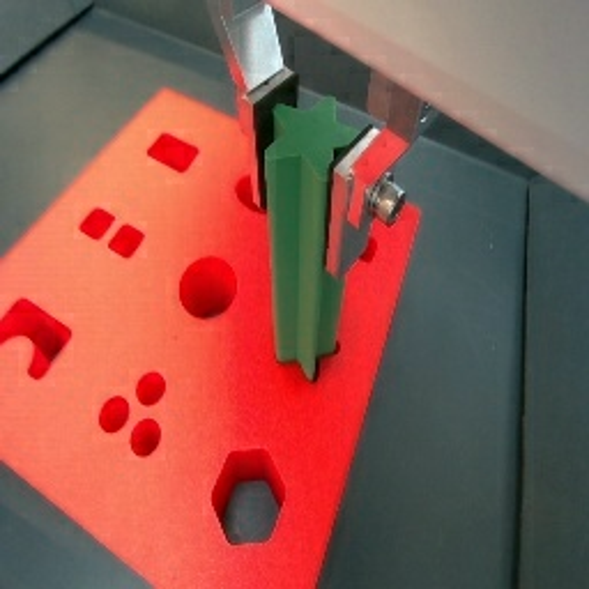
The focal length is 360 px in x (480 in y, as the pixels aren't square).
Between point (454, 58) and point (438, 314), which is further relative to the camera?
point (438, 314)

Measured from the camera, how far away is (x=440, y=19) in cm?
6.6

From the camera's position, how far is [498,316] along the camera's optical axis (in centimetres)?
29.3

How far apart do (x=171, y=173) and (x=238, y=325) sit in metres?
0.111

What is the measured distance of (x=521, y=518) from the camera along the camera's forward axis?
0.228m

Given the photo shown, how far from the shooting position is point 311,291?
0.160 m

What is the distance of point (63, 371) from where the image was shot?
0.643 feet

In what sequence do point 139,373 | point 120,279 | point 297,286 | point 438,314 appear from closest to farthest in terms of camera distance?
point 297,286 < point 139,373 < point 120,279 < point 438,314

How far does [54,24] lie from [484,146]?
48.9cm

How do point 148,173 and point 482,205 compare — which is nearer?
point 148,173

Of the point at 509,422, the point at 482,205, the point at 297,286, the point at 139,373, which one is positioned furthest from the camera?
the point at 482,205

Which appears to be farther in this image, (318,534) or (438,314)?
(438,314)

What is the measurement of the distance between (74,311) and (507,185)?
39.0cm

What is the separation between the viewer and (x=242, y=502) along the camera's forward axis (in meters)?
0.219

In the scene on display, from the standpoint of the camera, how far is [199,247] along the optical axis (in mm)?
238

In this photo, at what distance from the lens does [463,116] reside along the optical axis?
2.77 inches

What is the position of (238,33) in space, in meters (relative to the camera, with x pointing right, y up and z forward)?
(-0.016, 0.064, 0.117)

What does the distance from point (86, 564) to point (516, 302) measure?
34.1 centimetres

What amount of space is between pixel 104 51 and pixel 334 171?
0.413 meters

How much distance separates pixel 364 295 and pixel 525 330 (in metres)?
0.154

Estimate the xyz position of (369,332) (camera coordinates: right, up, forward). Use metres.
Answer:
(0.050, -0.018, 0.220)

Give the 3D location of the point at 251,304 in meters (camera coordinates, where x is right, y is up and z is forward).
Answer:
(-0.022, -0.005, 0.222)

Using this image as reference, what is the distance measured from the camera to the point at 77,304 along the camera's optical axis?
214mm
